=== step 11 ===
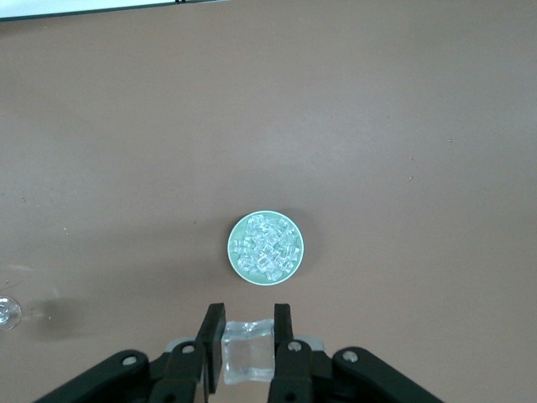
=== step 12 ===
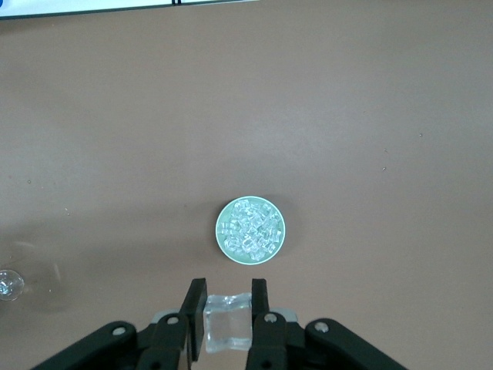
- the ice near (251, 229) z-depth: 58.4 centimetres
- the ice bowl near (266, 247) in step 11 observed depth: 58.4 centimetres
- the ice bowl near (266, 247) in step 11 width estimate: 13.5 centimetres
